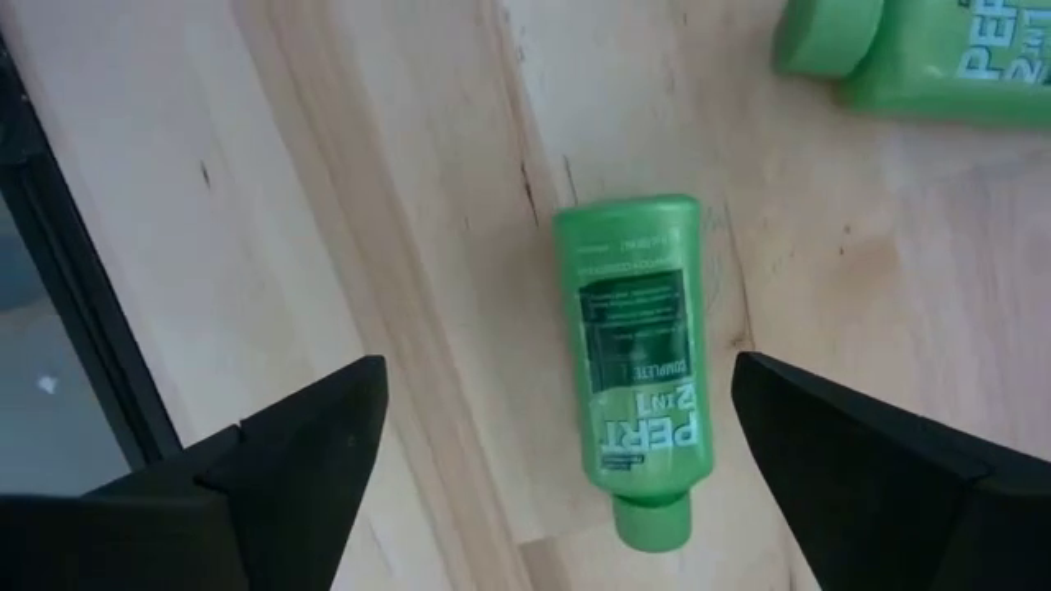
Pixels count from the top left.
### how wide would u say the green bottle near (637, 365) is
3.2 cm.

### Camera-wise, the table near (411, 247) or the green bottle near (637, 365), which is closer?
The green bottle.

